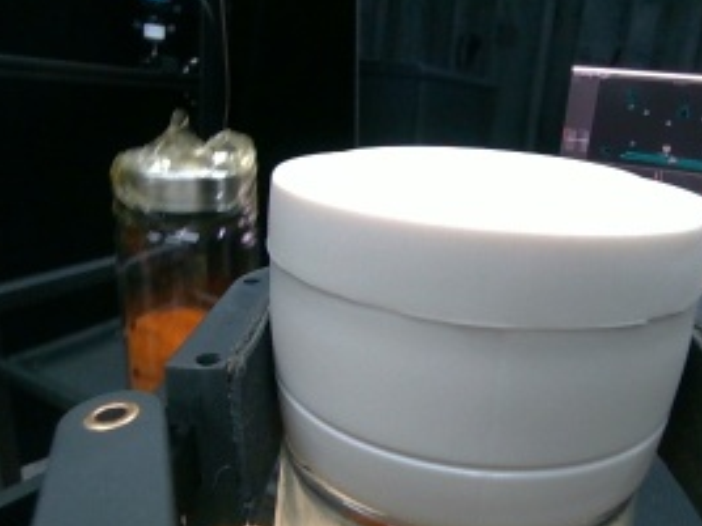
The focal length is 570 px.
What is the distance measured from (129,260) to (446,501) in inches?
7.85

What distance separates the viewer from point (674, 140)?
4.817 ft

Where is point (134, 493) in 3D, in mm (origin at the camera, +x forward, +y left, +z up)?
(57, 20, -22)

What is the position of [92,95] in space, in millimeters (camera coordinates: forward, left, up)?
(1180, 505, 332)

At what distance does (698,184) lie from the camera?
145.5cm

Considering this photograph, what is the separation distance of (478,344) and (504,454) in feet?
0.043

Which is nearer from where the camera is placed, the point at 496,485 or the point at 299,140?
the point at 496,485

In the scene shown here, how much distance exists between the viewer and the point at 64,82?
3.705 ft

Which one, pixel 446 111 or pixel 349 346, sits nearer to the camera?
pixel 349 346

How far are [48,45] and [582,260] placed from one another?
1.260 m

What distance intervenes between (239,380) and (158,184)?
16.7cm

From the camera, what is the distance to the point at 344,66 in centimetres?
132.7

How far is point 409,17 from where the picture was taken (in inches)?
78.17

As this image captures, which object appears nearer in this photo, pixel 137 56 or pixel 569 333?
pixel 569 333

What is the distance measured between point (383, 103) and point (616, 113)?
25.98 inches

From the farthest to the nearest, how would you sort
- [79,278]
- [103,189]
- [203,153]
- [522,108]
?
[522,108] > [103,189] > [79,278] > [203,153]

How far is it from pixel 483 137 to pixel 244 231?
1.804m

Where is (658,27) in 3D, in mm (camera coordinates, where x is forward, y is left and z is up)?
(1622, -927, 712)

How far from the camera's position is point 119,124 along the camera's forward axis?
1243mm

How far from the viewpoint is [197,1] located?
1.323m

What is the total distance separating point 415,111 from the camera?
1496mm

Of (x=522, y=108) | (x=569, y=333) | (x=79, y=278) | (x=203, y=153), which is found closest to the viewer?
(x=569, y=333)

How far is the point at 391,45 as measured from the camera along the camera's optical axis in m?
2.040
